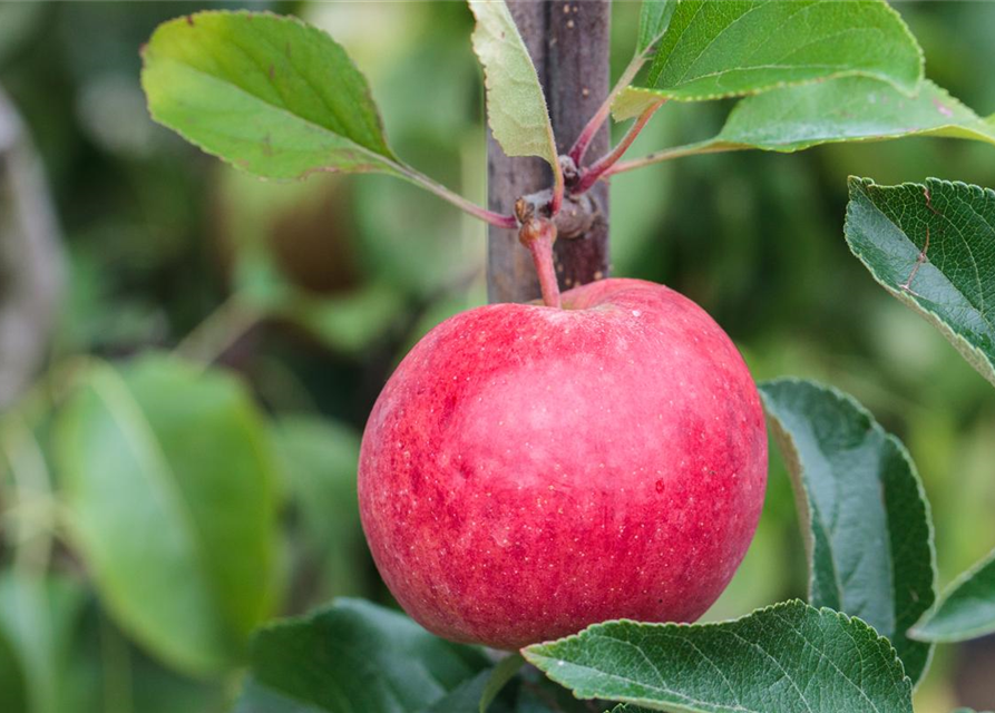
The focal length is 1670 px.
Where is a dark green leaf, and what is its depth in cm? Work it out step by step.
Position in the image: (842, 117)
Opposite edges: (673, 150), (994, 126)
Size in the image = √((994 - 673)² + (150 - 126)²) = 322 px
Actual size ≈ 6.0 cm
Distance = focal length × actual size / size in the image = 1670 × 6.0 / 322 = 31.1 cm
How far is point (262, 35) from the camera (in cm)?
32.8
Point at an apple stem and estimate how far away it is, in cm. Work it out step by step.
Position in the image: (539, 248)
Opposite edges: (525, 199), (556, 308)
Size in the image = √((556 - 525)² + (308 - 199)²) = 113 px
Actual size ≈ 2.1 cm
Distance = focal length × actual size / size in the image = 1670 × 2.1 / 113 = 31.0 cm
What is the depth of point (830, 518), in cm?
34.7
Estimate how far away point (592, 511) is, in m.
0.284
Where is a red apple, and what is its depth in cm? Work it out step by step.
Position in the image: (563, 467)
Opposite edges: (369, 534), (757, 400)
Size in the image = √((757 - 369)² + (534 - 400)²) = 410 px
Actual size ≈ 7.1 cm
Distance = focal length × actual size / size in the image = 1670 × 7.1 / 410 = 28.9 cm
